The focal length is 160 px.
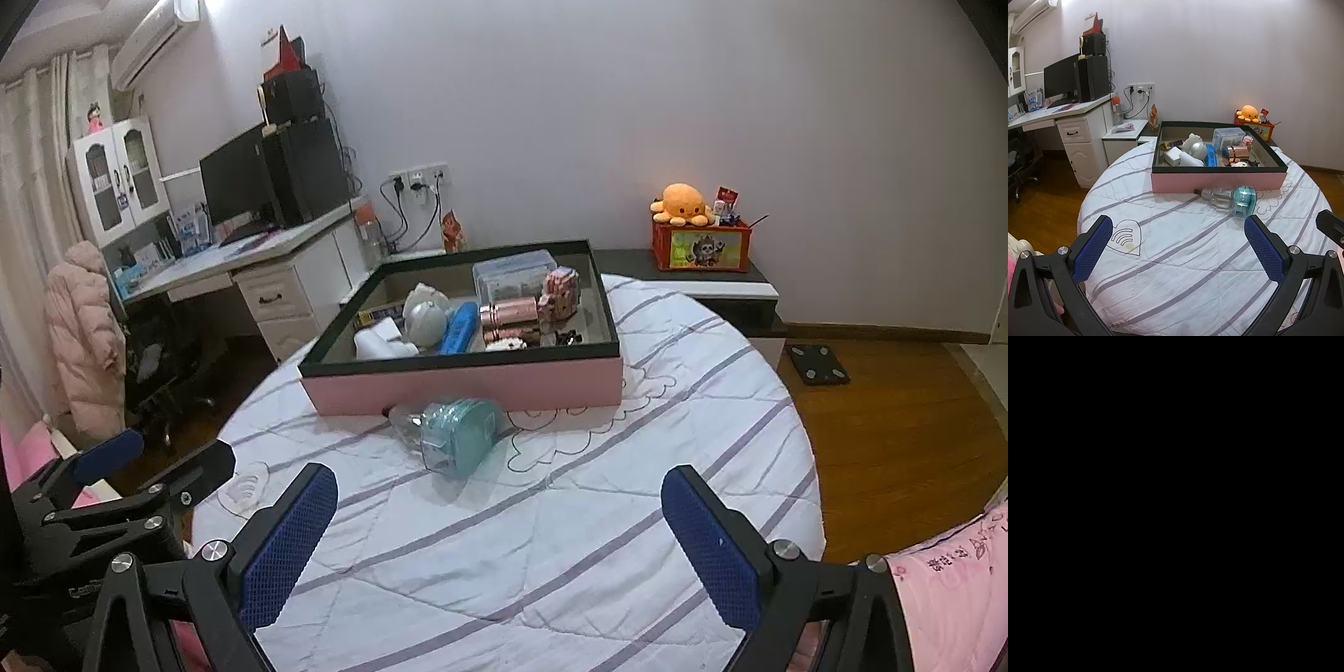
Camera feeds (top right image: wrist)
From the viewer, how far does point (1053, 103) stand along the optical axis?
123.0 cm

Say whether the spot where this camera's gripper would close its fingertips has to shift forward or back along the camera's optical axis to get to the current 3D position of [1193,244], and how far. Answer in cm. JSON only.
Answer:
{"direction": "forward", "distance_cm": 8.0}

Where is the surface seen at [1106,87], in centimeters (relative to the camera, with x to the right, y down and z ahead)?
(-60.0, -69.8, 115.9)

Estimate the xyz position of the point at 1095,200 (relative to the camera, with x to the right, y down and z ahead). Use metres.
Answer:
(-0.151, 0.061, 0.269)

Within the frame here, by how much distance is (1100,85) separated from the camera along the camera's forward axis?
1079 mm

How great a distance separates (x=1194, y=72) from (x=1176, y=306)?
142.4 cm

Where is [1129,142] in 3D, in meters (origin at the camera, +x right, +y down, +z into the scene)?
(-0.350, -0.191, 1.160)

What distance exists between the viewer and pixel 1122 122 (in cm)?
134.7

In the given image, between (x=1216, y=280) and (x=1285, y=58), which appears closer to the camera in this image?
(x=1216, y=280)

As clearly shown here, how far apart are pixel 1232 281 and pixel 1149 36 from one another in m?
1.533

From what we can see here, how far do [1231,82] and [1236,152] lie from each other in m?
1.148

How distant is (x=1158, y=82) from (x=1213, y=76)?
1.550 ft

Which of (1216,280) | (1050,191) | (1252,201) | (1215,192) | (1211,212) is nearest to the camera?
(1216,280)

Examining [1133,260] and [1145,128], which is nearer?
[1133,260]

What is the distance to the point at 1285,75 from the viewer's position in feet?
3.406

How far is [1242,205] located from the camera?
0.759 feet

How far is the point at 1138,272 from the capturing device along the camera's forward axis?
171 millimetres

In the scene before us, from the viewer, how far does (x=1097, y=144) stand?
43.57 inches

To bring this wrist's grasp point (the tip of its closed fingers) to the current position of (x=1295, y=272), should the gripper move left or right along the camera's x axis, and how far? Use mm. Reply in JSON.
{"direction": "right", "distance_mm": 53}

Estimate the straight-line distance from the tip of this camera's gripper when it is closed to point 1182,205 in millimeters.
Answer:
145

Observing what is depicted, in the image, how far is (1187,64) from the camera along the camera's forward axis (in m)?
1.129

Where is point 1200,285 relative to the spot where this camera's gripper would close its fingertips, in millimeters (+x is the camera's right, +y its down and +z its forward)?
(31, 110, 28)

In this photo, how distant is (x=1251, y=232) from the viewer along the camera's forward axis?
3.66 inches

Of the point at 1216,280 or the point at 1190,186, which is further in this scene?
the point at 1190,186

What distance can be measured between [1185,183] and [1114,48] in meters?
1.447

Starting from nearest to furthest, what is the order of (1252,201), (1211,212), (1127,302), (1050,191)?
1. (1127,302)
2. (1252,201)
3. (1211,212)
4. (1050,191)

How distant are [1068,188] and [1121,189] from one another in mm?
1365
